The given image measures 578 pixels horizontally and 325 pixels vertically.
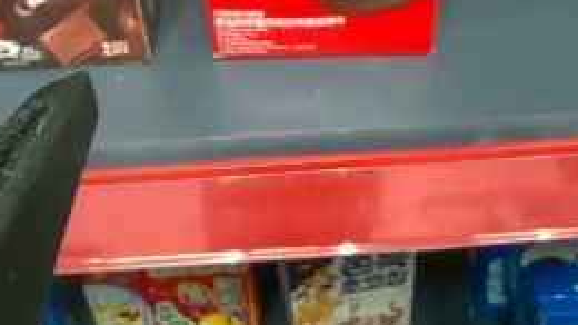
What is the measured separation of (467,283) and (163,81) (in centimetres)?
48.9

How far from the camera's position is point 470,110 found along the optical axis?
288 millimetres

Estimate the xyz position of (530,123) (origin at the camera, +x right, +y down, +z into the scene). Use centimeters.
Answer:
(9.5, -1.6, 28.2)

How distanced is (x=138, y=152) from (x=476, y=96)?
0.448 ft

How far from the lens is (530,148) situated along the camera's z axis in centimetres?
27.6

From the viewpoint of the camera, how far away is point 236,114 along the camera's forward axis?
0.293m

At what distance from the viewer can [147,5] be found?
1.033ft

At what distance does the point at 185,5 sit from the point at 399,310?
0.365 meters

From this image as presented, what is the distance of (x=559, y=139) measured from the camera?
280 mm

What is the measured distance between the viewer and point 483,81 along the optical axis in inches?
11.90

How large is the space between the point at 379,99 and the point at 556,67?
81mm

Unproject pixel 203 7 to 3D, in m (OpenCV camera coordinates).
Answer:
(-0.040, -0.074, 0.347)

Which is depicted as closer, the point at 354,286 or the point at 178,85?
the point at 178,85

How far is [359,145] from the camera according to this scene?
0.282 meters

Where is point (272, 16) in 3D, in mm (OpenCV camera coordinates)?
(-6, -60, 301)

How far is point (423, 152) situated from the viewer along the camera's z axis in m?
0.276

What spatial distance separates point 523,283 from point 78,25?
427 mm

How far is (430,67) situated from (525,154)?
5.9 centimetres

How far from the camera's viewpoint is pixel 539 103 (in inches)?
11.41

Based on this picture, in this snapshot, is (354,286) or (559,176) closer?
(559,176)
